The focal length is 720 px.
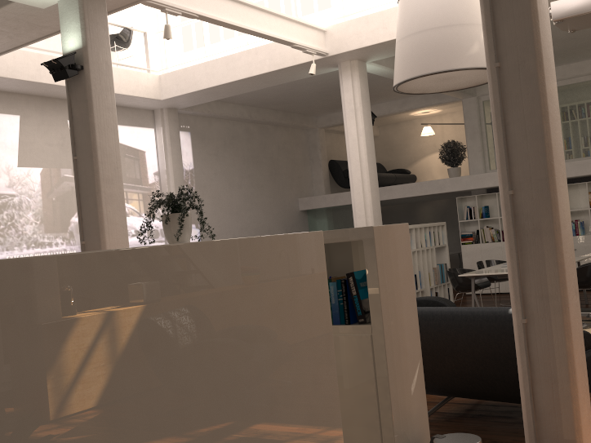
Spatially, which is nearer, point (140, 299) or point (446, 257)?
point (140, 299)

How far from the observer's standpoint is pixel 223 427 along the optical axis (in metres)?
3.29

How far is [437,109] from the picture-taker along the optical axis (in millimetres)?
22138

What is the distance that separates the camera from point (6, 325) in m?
2.42

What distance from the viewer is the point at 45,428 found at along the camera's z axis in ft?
8.21

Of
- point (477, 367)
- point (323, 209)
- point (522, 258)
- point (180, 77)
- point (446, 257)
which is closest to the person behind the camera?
point (522, 258)

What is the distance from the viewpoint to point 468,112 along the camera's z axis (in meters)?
18.6

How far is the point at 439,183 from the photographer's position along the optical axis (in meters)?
18.2

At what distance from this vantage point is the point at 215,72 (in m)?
14.1

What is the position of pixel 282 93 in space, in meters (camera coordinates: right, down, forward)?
(-0.32, -3.05, 17.23)

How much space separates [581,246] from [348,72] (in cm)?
743

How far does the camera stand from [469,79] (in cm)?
914

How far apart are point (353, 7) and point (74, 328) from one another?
39.0ft

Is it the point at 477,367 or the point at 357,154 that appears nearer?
the point at 477,367

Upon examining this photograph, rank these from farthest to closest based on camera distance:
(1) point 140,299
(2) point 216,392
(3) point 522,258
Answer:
1. (3) point 522,258
2. (2) point 216,392
3. (1) point 140,299

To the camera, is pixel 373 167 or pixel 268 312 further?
pixel 373 167

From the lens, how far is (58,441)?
100 inches

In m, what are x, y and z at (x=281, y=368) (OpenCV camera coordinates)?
(-0.07, 0.75, 3.70)

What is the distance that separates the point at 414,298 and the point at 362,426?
961 mm

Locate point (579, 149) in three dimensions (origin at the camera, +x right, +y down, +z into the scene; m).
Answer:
(6.74, -1.71, 17.38)

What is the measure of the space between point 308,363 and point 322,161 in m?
17.5

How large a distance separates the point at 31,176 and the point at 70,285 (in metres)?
11.3

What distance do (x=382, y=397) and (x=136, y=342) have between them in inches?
89.2
